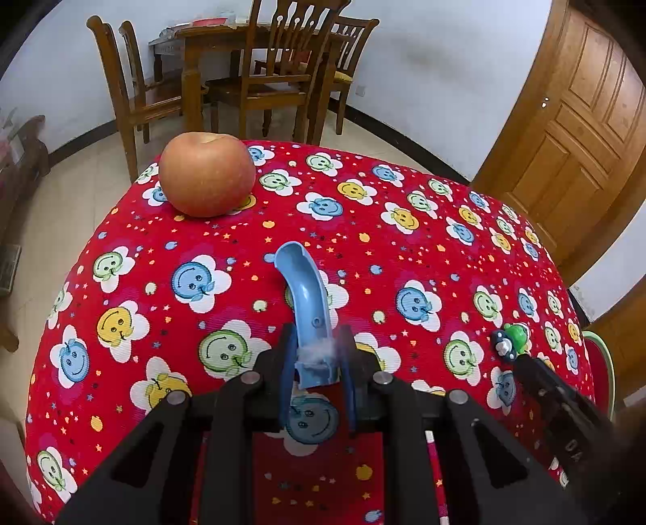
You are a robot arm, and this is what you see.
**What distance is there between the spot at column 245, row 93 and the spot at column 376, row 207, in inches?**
about 35.5 inches

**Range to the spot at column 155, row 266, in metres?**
about 0.140 metres

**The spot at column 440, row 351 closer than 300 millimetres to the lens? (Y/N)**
Y

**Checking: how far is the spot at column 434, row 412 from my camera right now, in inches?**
about 2.5 inches

